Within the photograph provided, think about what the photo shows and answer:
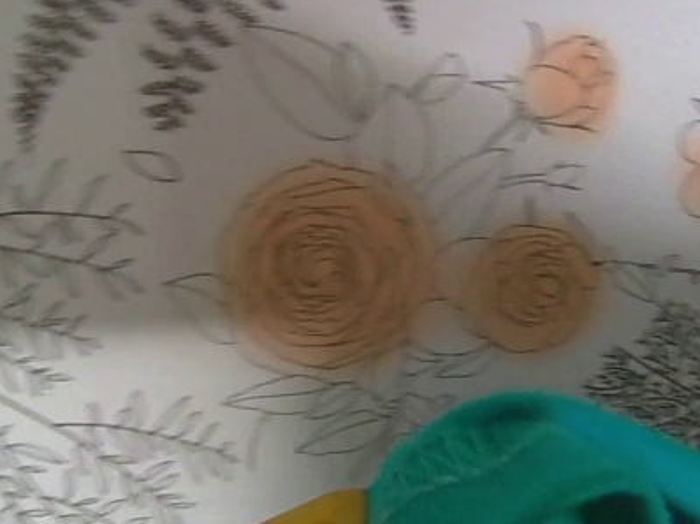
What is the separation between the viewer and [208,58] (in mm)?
116

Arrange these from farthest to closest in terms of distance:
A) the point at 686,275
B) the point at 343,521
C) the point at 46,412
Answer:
the point at 686,275
the point at 46,412
the point at 343,521

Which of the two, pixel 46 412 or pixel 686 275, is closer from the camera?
pixel 46 412

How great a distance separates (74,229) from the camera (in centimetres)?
11.7

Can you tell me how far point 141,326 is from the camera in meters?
0.122

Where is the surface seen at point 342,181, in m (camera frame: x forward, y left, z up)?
(0.124, 0.001, 0.014)

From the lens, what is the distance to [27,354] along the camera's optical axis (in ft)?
0.391

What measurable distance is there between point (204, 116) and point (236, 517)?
3.00 inches

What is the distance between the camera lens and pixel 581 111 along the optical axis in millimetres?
130

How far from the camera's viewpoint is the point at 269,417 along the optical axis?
0.130 meters

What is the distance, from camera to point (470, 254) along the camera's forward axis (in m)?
0.132

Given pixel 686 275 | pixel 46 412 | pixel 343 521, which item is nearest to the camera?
pixel 343 521

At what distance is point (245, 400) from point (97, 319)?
3.0 cm

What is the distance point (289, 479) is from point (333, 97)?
0.073 m

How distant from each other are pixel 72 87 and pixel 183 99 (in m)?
0.018

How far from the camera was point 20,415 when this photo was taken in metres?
0.121

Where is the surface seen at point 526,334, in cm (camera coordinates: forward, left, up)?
(13.7, -3.6, -1.5)

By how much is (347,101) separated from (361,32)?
0.039 ft

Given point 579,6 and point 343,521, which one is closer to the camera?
point 343,521

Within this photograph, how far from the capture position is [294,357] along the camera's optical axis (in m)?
0.129

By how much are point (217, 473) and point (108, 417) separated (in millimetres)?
23

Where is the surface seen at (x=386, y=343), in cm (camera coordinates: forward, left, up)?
(13.2, -0.7, -1.6)
